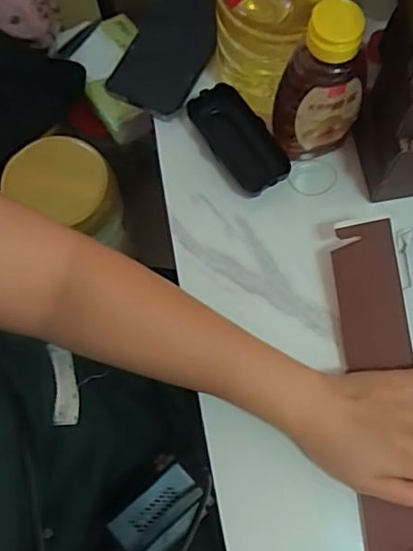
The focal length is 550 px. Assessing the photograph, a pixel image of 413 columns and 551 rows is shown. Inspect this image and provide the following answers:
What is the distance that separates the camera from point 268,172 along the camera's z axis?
20.80 inches

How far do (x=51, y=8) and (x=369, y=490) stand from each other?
0.605m

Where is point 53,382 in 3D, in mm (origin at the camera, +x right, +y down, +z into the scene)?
(-120, 87, 455)

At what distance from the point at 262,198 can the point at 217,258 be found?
0.074m

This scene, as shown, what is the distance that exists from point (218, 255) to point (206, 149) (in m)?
0.111

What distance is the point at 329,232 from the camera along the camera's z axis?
50.3 centimetres

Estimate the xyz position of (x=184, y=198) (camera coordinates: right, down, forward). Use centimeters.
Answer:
(-1.8, -7.1, 52.7)

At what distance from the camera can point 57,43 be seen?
0.701m

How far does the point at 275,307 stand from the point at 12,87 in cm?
41.7

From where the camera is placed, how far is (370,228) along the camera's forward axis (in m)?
0.461

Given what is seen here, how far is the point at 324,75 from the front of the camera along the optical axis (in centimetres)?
42.0

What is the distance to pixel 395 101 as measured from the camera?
19.37 inches

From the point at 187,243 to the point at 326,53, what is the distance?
0.201m

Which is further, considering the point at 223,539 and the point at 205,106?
the point at 205,106

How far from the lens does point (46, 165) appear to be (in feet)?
2.150

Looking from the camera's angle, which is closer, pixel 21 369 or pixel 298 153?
pixel 21 369

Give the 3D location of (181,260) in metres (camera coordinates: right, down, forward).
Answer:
(-0.020, -0.013, 0.509)

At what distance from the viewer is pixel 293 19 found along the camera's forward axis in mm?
448

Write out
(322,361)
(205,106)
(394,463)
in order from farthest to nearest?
(205,106) > (322,361) > (394,463)

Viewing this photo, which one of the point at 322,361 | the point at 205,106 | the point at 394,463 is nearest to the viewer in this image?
the point at 394,463

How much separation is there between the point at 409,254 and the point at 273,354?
0.169 meters

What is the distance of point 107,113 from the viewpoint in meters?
0.670

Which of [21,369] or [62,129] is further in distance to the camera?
[62,129]
